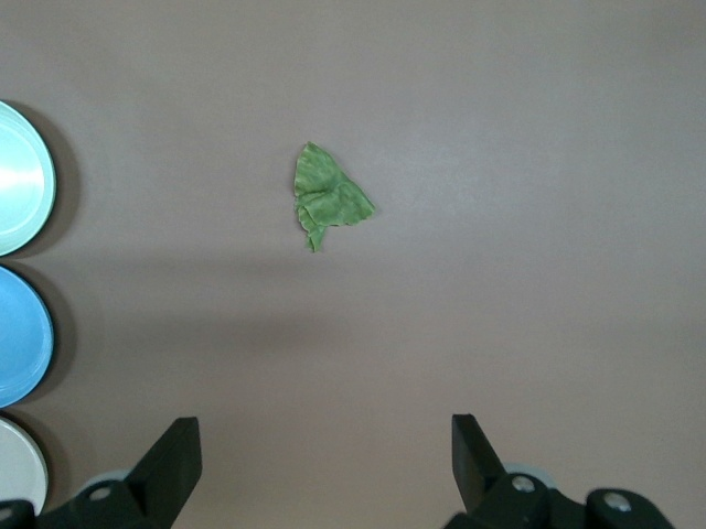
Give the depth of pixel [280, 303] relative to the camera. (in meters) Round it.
0.56 meters
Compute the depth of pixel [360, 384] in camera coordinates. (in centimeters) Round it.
57 centimeters
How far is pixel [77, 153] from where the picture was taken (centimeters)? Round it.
53 centimeters
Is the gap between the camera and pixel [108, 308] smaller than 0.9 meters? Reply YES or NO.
YES
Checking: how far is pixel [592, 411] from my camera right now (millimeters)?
581 millimeters
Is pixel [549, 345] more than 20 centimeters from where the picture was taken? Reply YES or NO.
YES
